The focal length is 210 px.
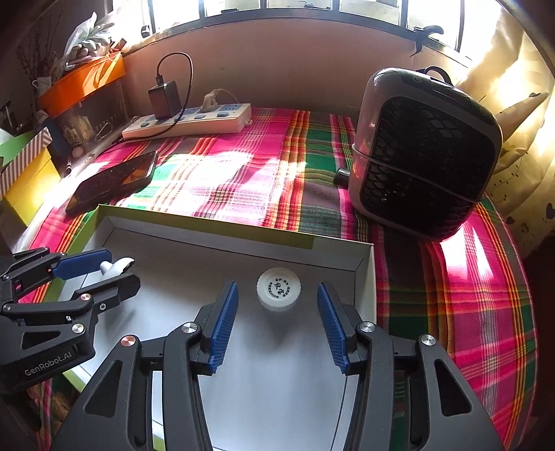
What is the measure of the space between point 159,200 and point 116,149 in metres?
0.258

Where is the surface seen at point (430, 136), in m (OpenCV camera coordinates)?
(0.099, -0.062, 0.100)

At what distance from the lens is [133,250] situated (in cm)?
16.3

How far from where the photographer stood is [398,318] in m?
0.126

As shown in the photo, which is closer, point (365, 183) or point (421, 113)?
point (421, 113)

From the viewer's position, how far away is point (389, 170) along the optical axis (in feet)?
0.434

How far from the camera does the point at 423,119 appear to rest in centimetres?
9.6

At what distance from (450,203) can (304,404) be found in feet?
0.554

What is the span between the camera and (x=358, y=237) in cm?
17.0

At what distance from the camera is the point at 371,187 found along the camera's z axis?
5.89 inches

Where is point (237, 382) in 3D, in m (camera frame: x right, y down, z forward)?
(-0.023, 0.090, 0.104)

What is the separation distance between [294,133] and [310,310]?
0.822 feet

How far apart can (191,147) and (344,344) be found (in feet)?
0.980

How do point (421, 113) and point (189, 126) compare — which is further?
point (189, 126)

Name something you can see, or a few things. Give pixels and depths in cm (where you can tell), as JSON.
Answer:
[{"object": "small dark fan heater", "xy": [423, 153], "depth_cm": 11.0}, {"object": "orange box", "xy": [83, 82]}, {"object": "printed cap", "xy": [278, 288], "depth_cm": 12.3}]

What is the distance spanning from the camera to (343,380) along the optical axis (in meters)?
0.102

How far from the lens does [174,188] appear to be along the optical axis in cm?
21.4

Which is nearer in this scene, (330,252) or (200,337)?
(200,337)
